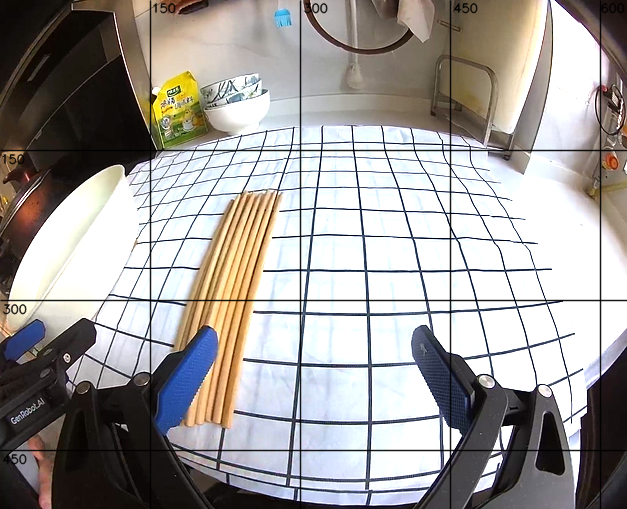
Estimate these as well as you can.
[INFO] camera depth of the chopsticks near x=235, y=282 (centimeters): 19.0
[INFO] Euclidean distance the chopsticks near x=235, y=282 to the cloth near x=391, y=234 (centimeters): 14.5
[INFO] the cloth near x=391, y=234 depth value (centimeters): 21.3
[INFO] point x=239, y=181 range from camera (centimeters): 29.2
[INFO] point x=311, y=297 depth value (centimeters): 18.1
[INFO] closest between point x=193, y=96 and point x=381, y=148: point x=381, y=148
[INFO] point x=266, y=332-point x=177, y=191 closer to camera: point x=266, y=332
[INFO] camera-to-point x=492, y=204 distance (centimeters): 22.9
